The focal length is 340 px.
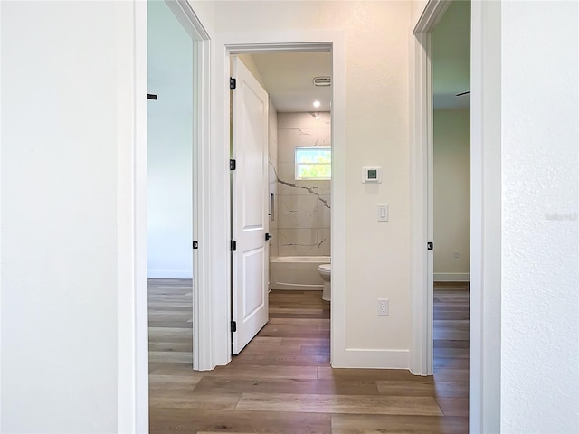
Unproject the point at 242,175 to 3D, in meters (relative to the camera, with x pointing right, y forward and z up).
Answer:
(-0.36, 2.63, 0.31)

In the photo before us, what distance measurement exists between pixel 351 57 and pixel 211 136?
1.10 meters

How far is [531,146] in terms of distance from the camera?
1014 mm

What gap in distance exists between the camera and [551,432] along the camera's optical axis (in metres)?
0.99

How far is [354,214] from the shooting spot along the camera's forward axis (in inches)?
93.4

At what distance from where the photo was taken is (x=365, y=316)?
2377 mm

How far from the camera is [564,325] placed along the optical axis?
979 mm

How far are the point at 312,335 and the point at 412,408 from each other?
1223mm

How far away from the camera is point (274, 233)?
5.52m

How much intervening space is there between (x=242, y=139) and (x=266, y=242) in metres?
1.06

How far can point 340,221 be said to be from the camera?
236cm

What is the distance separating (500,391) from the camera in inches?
41.8

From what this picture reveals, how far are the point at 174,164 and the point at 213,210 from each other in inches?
146

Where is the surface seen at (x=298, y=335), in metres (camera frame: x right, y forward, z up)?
(0.08, 2.98, -1.03)

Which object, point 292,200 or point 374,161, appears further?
point 292,200

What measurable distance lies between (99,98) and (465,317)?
3.66 metres

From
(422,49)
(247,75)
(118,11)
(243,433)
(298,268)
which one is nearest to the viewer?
(118,11)

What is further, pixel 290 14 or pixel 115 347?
pixel 290 14

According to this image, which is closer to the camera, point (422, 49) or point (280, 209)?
point (422, 49)

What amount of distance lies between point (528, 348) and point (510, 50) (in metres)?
0.89

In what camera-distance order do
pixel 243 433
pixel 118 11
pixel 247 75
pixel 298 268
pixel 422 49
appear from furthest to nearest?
pixel 298 268 → pixel 247 75 → pixel 422 49 → pixel 243 433 → pixel 118 11

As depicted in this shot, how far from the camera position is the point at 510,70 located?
1035 millimetres

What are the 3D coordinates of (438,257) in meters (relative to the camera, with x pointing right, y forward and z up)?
(2.33, 5.39, -0.63)
